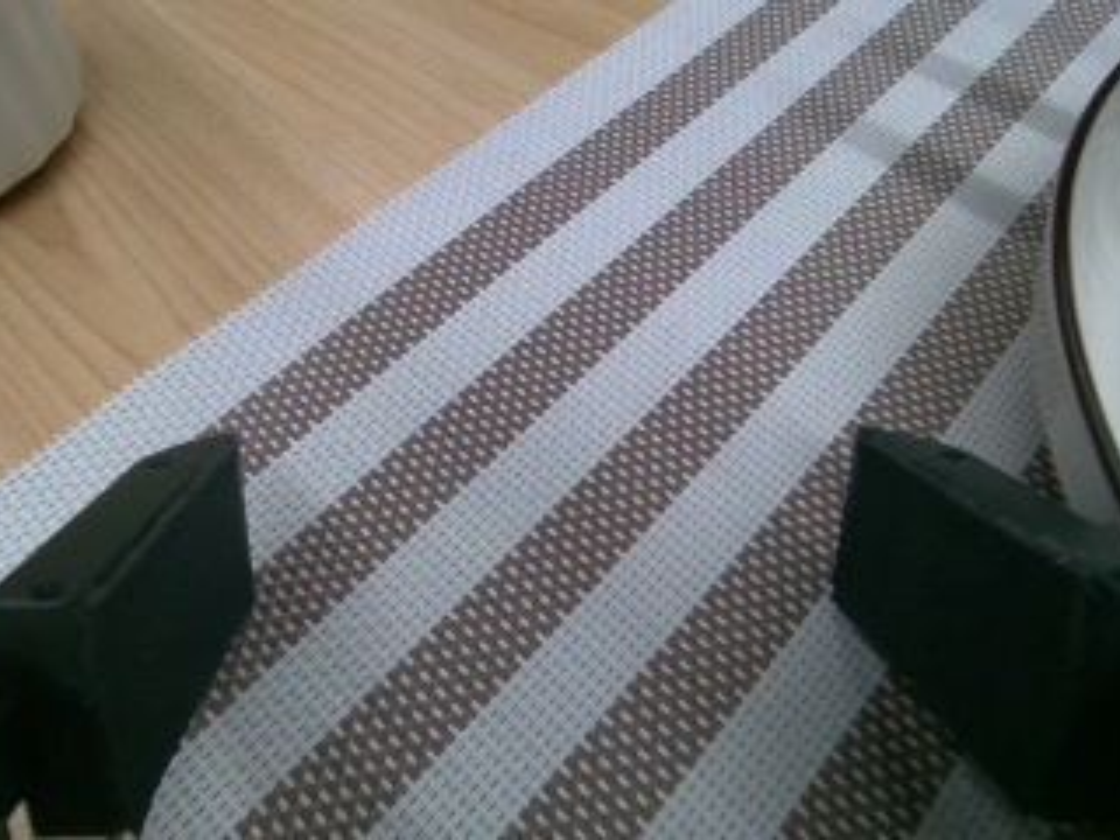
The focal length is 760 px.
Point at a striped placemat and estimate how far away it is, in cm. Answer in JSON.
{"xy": [579, 435], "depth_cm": 11.3}
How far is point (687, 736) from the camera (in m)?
0.093
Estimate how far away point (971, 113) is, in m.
0.149
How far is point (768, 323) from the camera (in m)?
0.123
